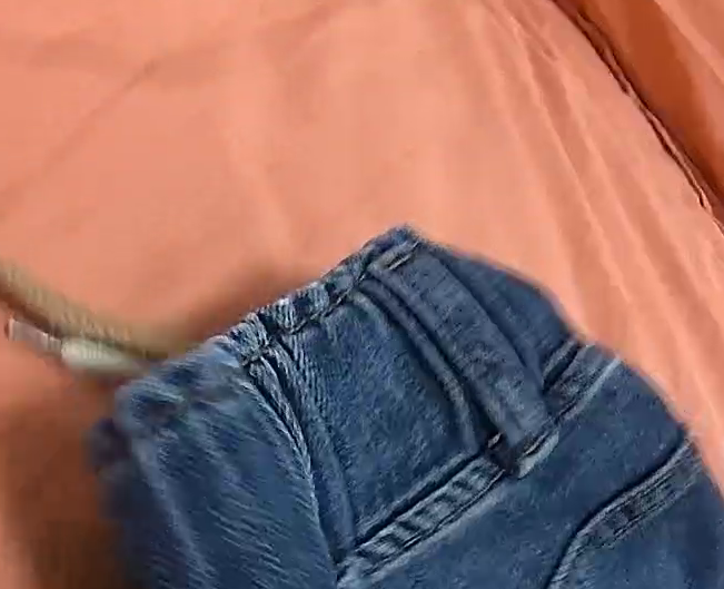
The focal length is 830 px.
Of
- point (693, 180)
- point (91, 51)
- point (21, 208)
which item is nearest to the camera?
point (21, 208)

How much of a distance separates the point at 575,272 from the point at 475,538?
0.20 meters

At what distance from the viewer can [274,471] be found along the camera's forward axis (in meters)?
0.14

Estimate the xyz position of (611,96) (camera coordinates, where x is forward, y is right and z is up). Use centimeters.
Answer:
(51.8, 16.7, 13.5)

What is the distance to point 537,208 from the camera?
1.145ft

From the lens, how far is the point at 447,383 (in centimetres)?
18.3

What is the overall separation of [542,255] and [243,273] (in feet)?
0.53

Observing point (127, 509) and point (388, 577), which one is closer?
point (127, 509)

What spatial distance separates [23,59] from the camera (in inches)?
7.63

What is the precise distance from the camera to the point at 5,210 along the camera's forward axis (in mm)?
168

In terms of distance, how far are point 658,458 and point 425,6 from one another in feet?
0.88

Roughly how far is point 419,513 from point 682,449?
0.09m

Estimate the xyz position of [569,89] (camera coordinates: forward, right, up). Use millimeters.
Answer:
(465, 124, 123)

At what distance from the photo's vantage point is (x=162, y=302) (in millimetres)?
185

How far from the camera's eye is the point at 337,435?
164 millimetres

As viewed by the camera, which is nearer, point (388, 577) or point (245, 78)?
point (388, 577)

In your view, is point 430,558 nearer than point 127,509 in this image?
No

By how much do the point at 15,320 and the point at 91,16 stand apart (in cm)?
11.0

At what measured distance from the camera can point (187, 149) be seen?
218 mm

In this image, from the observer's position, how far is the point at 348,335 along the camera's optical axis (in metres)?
0.18

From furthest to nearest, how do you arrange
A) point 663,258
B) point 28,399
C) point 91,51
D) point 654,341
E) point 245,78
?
point 663,258 > point 654,341 > point 245,78 > point 91,51 > point 28,399

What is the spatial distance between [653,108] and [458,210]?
0.32 m

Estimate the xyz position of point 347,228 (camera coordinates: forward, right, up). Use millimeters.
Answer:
(250, -4, 20)
